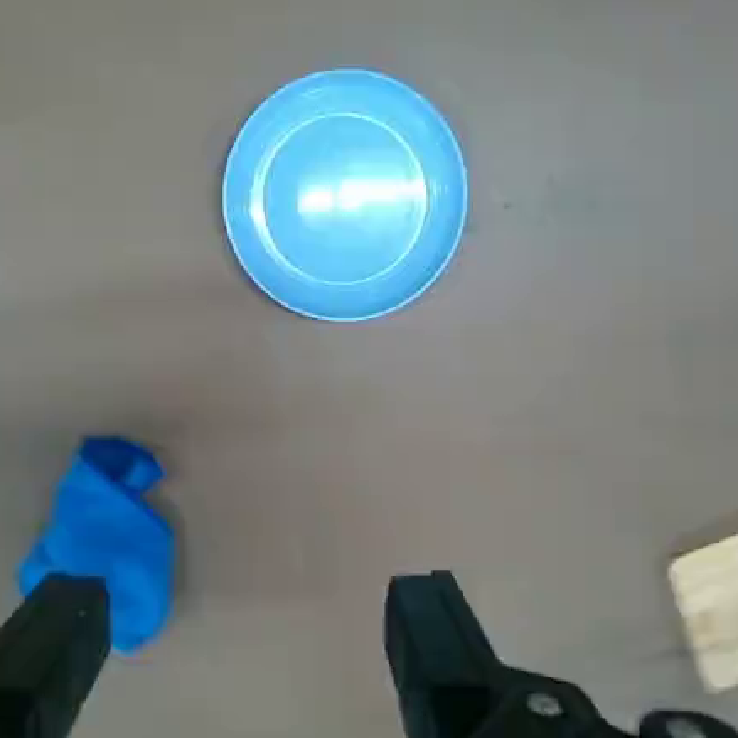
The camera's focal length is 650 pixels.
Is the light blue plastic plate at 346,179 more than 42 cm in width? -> No.
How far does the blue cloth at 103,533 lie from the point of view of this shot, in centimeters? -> Somewhere near 56.0 cm.
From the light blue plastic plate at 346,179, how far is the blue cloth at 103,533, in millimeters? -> roughly 363 mm
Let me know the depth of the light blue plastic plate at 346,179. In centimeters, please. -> 53.9 cm.
